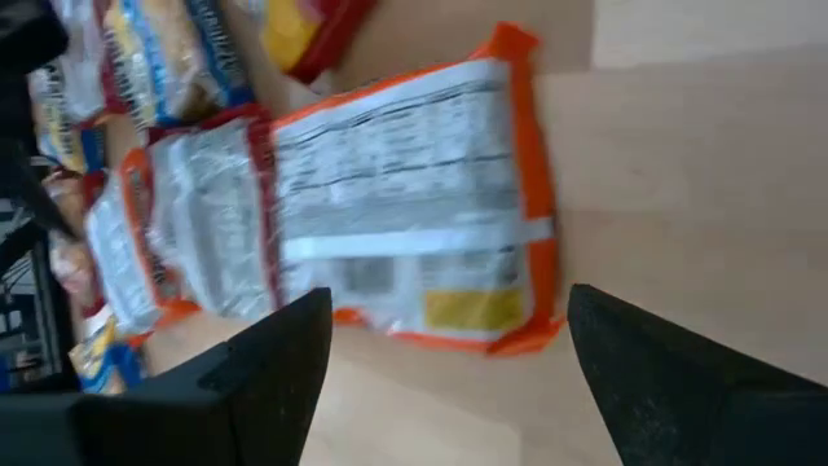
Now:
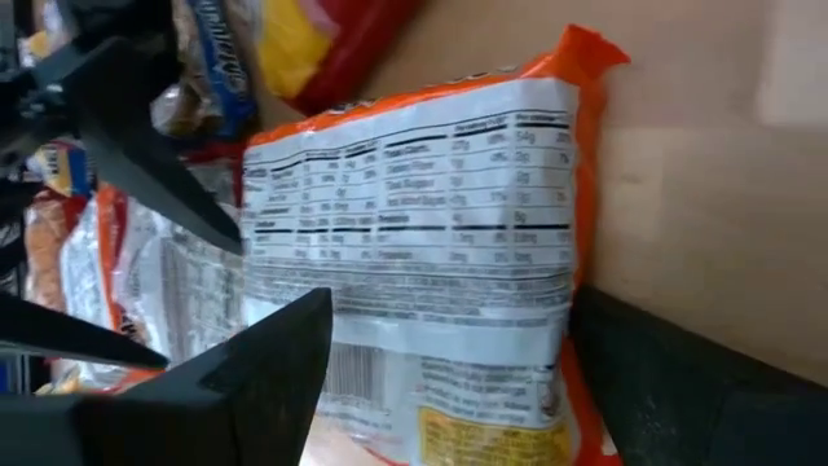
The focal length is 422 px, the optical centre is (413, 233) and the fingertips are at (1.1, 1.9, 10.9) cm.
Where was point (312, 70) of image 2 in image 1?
[304, 47]
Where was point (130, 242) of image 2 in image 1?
[159, 202]
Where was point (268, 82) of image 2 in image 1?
[270, 60]
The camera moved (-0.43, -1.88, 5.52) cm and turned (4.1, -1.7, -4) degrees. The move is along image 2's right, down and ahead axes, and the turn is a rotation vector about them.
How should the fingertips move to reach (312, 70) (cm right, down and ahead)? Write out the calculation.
In image 1: (304, 47)
Lens distortion: small
With the camera's turn undone = (304, 47) rotated by (-4.1, 1.7, 4) degrees = (332, 77)
Parallax in x = 332 - 312 = 20 px
Pixels from centre = 332 - 413 = -81 px
Depth = (focal length * move right - pixels from centre * move ahead) / parallax = (422 * (-0.43) - (-81) * 5.52) / 20 = (-181.46 - (-447.12)) / 20 = 265.66 / 20 = 13.3 cm
Right of the camera = (x - centre x) * depth / focal length = (312 - 413) * 13.3 / 422 = -3.2 cm
Down from the camera = (y - centre y) * depth / focal length = (70 - 233) * 13.3 / 422 = -5.1 cm
From the fingertips = (right, down, depth) - fingertips = (-3.2, -5.1, 13.3) - (1.1, 1.9, 10.9) = (-4.3, -7.0, 2.4) cm
Between the fingers? no
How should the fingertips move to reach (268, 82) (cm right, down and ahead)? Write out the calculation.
In image 1: (270, 60)
Lens distortion: small
With the camera's turn undone = (270, 60) rotated by (-4.1, 1.7, 4) degrees = (298, 87)
Parallax in x = 298 - 268 = 30 px
Pixels from centre = 298 - 413 = -115 px
Depth = (focal length * move right - pixels from centre * move ahead) / parallax = (422 * (-0.43) - (-115) * 5.52) / 30 = (-181.46 - (-634.8)) / 30 = 453.34 / 30 = 15.1 cm
Right of the camera = (x - centre x) * depth / focal length = (268 - 413) * 15.1 / 422 = -5.2 cm
Down from the camera = (y - centre y) * depth / focal length = (82 - 233) * 15.1 / 422 = -5.4 cm
From the fingertips = (right, down, depth) - fingertips = (-5.2, -5.4, 15.1) - (1.1, 1.9, 10.9) = (-6.3, -7.3, 4.2) cm
Between the fingers? no
